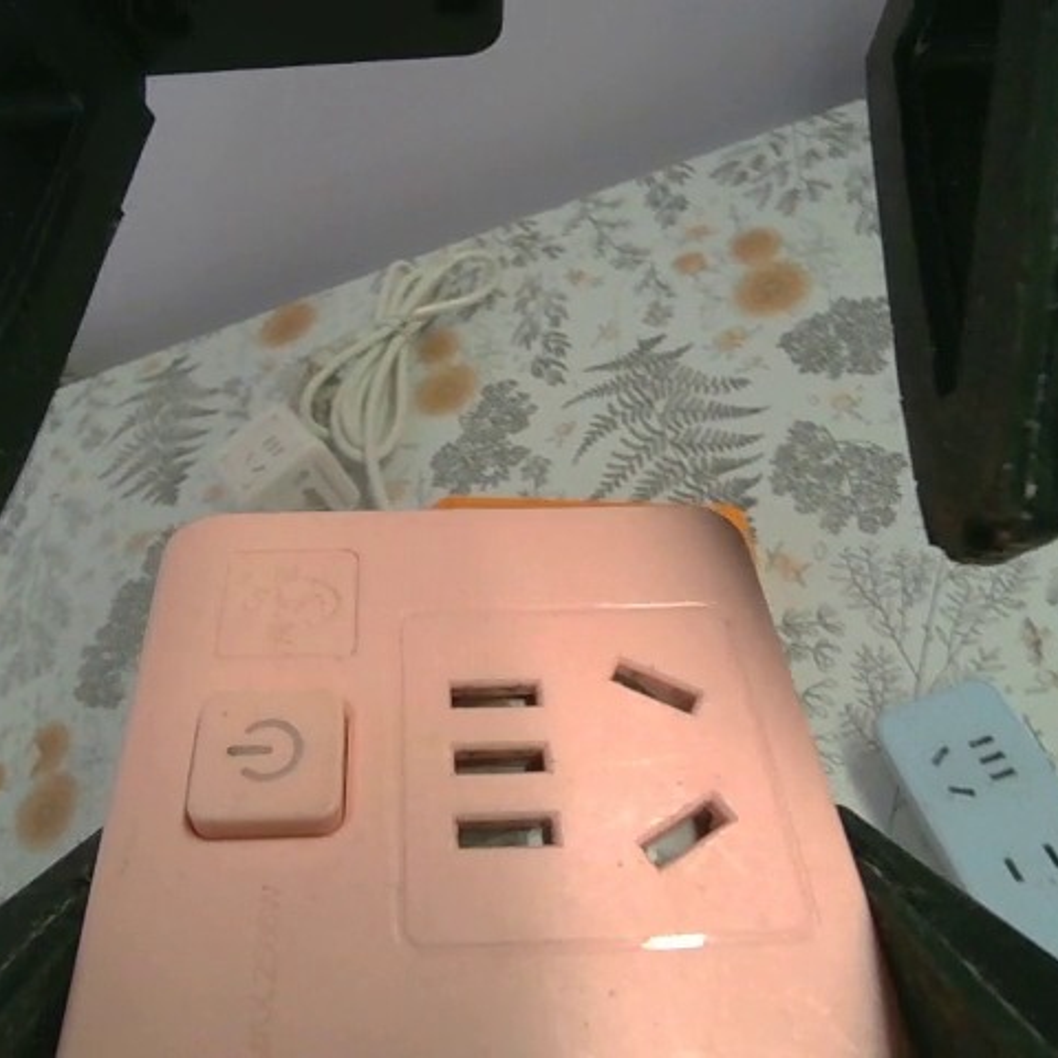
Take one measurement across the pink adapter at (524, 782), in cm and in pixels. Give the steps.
Actual size ≈ 5.8 cm
Opposite edges: (117, 782), (825, 782)
Size in pixels = 825 − 117 = 708 px
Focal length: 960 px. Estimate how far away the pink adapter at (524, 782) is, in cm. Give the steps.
Distance from the camera = focal length × actual size / size in pixels = 960 × 5.8 / 708 = 7.9 cm
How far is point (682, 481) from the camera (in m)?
0.476
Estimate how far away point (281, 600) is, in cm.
9.0
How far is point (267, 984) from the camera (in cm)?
6.6
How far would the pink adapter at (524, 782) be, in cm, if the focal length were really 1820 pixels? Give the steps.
Distance from the camera = focal length × actual size / size in pixels = 1820 × 5.8 / 708 = 14.9 cm
